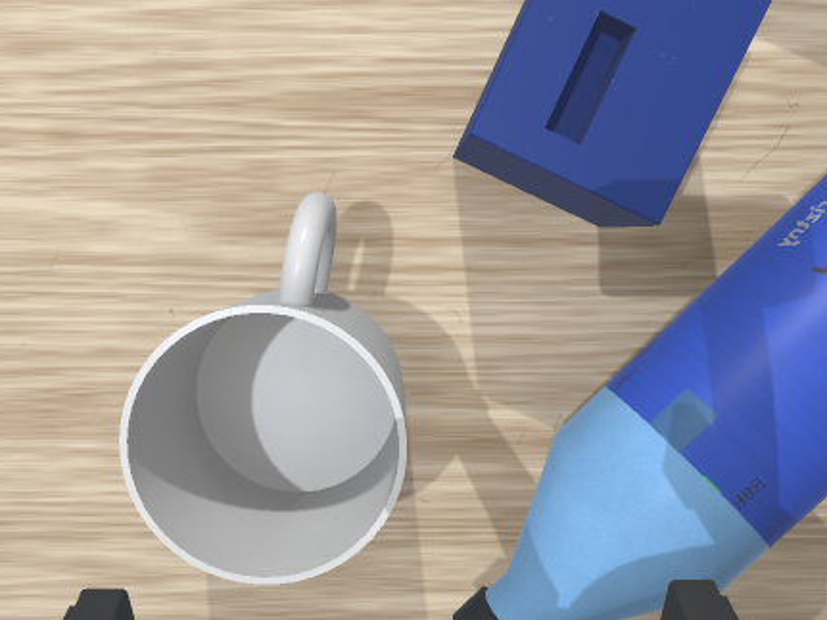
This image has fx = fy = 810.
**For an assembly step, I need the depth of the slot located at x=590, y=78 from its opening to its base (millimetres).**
15 millimeters

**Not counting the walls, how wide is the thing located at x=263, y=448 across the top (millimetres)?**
72 millimeters

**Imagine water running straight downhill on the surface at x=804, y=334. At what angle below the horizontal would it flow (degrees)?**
30°

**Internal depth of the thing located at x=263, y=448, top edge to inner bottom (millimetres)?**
73 millimeters

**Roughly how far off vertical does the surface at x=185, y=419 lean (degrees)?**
0°

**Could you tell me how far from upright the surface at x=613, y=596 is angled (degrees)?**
62°

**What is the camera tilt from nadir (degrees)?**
5°

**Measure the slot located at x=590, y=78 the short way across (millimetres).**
11 millimeters

